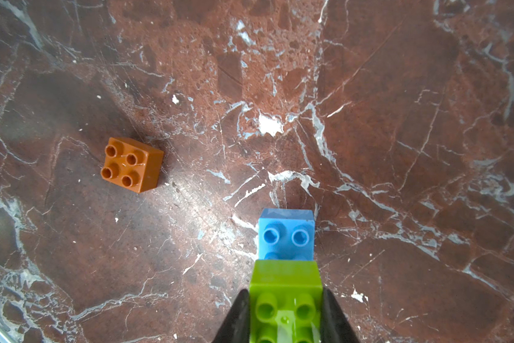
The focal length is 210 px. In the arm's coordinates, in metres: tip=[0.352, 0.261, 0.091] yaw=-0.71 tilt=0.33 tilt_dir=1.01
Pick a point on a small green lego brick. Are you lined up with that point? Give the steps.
Small green lego brick: at (285, 284)
Where the gripper would land: (284, 298)
Gap right in the image ≈ 0.001 m
Gap up in the image ≈ 0.010 m
Image right, in the arm's axes = (cos(yaw), sin(yaw)) = (cos(-0.71), sin(-0.71)) = (0.758, -0.652)
Image up, in the arm's axes = (-sin(yaw), cos(yaw)) = (0.652, 0.758)
Move = gap right × image right + gap up × image up = 0.001 × (0.758, -0.652) + 0.010 × (0.652, 0.758) = (0.007, 0.007) m
New position = tip + move = (0.352, 0.261) + (0.007, 0.007) = (0.359, 0.268) m
Length of the move = √(0.007² + 0.007²) = 0.010 m
Lined up (within 0.02 m)? 0.010 < 0.02, so yes
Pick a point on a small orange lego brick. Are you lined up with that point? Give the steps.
Small orange lego brick: at (133, 162)
Where the gripper would land: (284, 298)
Gap right in the image ≈ -0.118 m
Gap up in the image ≈ 0.054 m
Image right, in the arm's axes = (cos(yaw), sin(yaw)) = (cos(-0.71), sin(-0.71)) = (0.758, -0.652)
Image up, in the arm's axes = (-sin(yaw), cos(yaw)) = (0.652, 0.758)
Move = gap right × image right + gap up × image up = -0.118 × (0.758, -0.652) + 0.054 × (0.652, 0.758) = (-0.054, 0.118) m
New position = tip + move = (0.352, 0.261) + (-0.054, 0.118) = (0.298, 0.379) m
Length of the move = √((-0.054)² + 0.118²) = 0.130 m
Lined up (within 0.02 m)? 0.130 ≥ 0.02, so no
